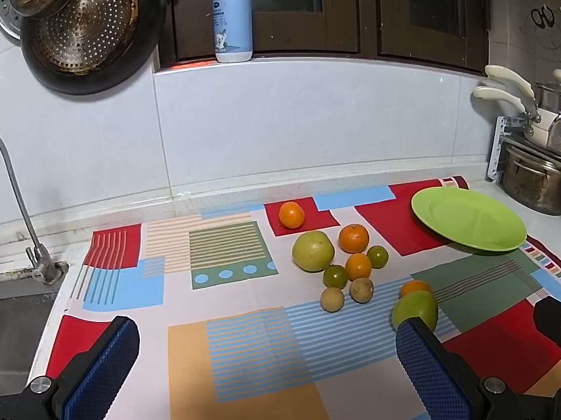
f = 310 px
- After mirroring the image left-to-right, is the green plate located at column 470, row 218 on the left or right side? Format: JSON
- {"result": "left"}
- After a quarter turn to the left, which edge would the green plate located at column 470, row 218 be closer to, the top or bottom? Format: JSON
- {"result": "top"}
